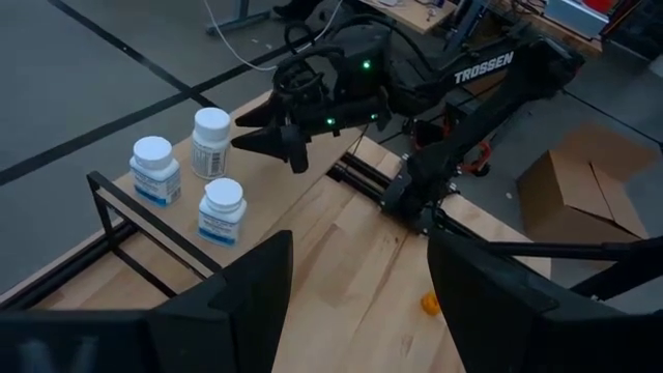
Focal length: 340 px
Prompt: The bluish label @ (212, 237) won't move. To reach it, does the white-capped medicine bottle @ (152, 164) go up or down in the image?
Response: down

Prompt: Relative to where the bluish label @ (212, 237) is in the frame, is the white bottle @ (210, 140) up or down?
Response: up

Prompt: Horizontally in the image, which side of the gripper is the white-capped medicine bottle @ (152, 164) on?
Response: left

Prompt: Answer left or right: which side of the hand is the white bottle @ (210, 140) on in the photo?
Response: left

